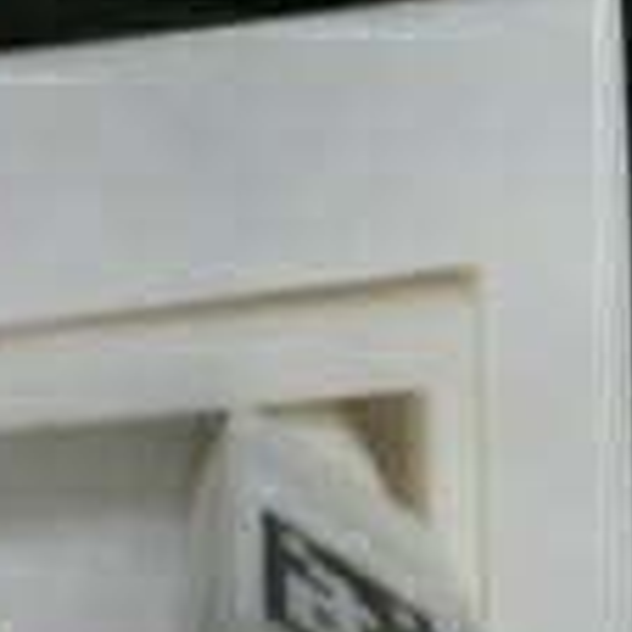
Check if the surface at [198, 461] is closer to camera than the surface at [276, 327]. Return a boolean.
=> False
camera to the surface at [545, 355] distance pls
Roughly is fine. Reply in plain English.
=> 0.12 meters.
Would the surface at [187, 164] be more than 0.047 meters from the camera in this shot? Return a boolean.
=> True
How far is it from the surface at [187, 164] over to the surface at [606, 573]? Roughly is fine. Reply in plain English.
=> Somewhere around 0.06 meters.
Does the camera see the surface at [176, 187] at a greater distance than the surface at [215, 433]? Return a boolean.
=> False
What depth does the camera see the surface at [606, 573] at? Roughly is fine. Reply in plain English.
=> About 0.12 meters from the camera.
